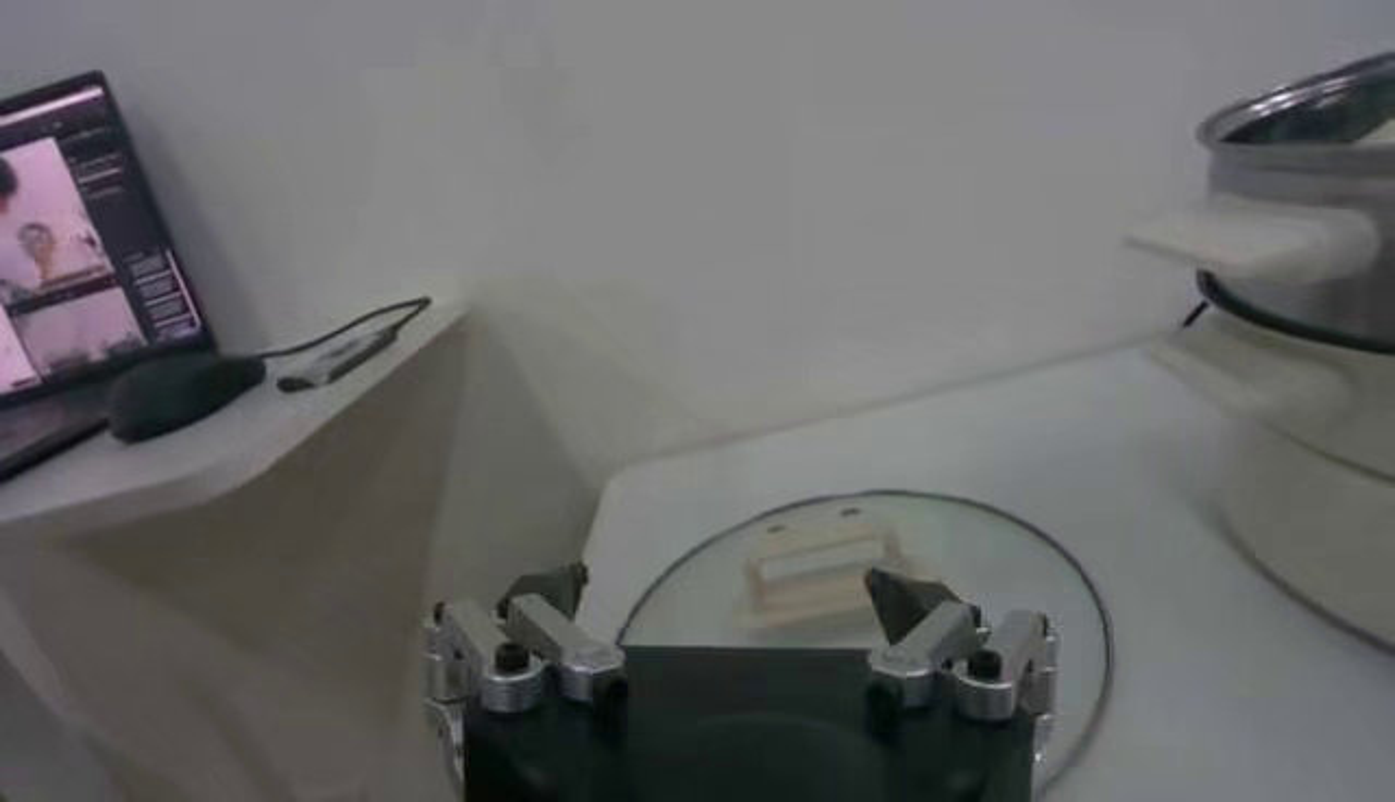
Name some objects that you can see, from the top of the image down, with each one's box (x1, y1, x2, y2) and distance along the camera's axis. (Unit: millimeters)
- laptop: [0, 74, 214, 482]; 614 mm
- black computer mouse: [107, 353, 266, 442]; 440 mm
- glass pot lid: [619, 493, 1114, 789]; 395 mm

